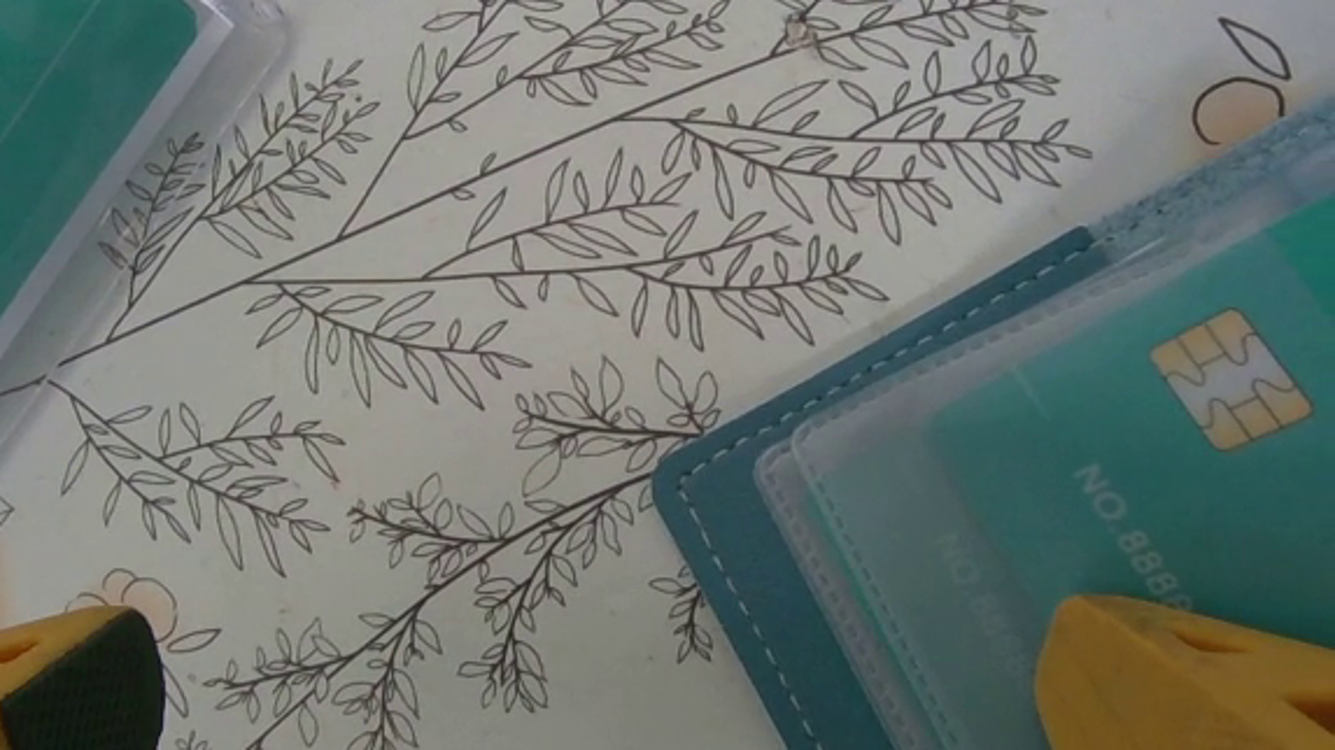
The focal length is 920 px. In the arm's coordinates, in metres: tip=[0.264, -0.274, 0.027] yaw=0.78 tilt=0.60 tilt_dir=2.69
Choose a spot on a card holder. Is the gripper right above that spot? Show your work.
Card holder: at (823, 564)
Going straight down, the gripper lands at: (636, 608)
Error right in the picture ≈ 0.023 m
Error up in the picture ≈ 0.006 m
Picture right, in the arm's axes = (cos(yaw), sin(yaw)) = (cos(0.78), sin(0.78)) = (0.711, 0.703)
Picture up, in the arm's axes = (-sin(yaw), cos(yaw)) = (-0.703, 0.711)
Move = error right · picture right + error up · picture up = 0.023 · (0.711, 0.703) + 0.006 · (-0.703, 0.711) = (0.012, 0.020) m
Goal = tip + move = (0.264, -0.274) + (0.012, 0.020) = (0.276, -0.254) m
Length of the move = √(0.012² + 0.020²) = 0.023 m
Lined up (within 0.02 m)? 0.023 ≥ 0.02, so no
